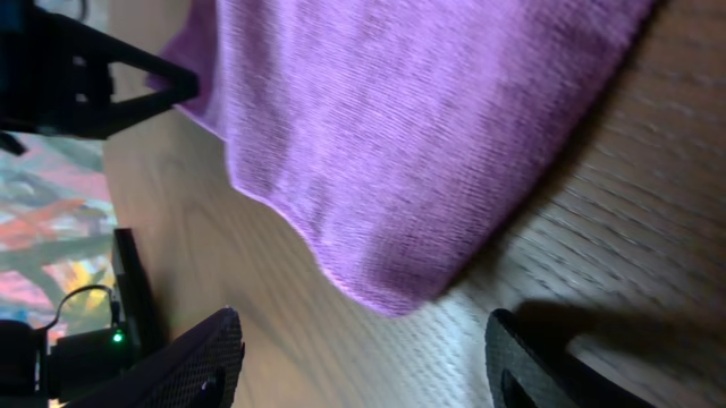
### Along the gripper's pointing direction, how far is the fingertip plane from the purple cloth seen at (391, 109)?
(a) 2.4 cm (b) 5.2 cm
b

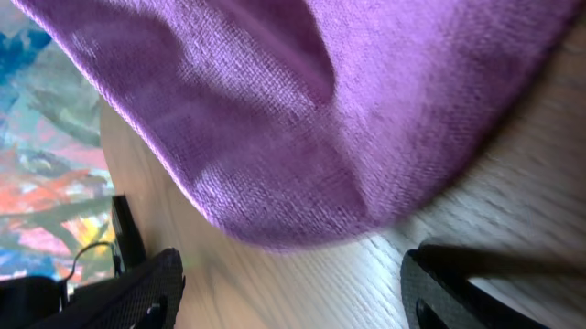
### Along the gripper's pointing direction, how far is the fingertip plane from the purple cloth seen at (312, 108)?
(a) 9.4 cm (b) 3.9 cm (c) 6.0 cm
b

